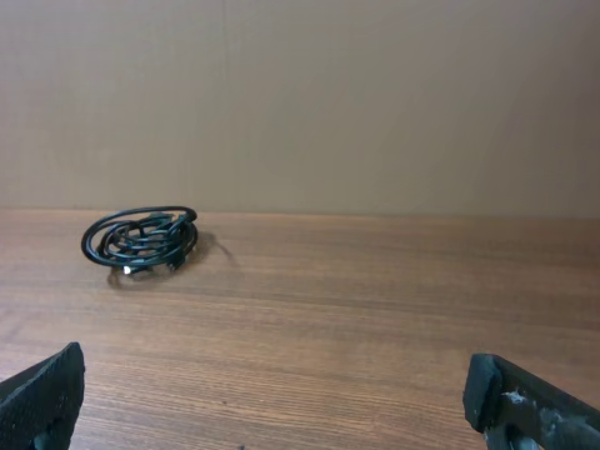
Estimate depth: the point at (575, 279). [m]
approx. 0.452 m
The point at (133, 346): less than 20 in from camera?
yes
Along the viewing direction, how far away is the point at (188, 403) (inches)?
approx. 12.4 in
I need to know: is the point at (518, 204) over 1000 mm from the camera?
no
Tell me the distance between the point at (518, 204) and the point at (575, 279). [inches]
approx. 6.6 in
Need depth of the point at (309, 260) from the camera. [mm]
approx. 509 mm
